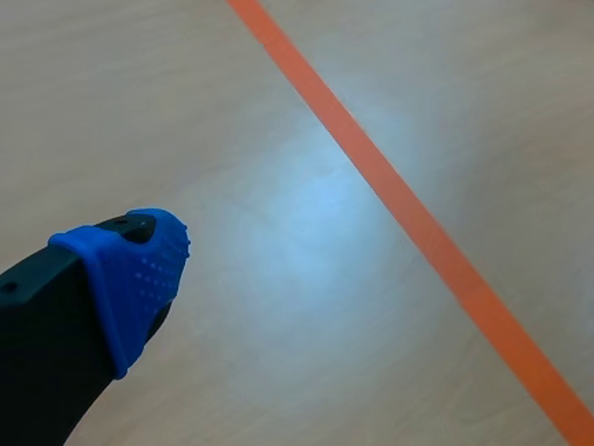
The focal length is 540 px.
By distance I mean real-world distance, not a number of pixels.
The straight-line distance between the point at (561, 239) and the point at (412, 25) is 0.181 m.
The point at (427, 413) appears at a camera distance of 0.248 m.
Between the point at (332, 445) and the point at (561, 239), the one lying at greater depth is the point at (561, 239).
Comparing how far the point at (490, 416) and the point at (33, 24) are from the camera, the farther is the point at (33, 24).
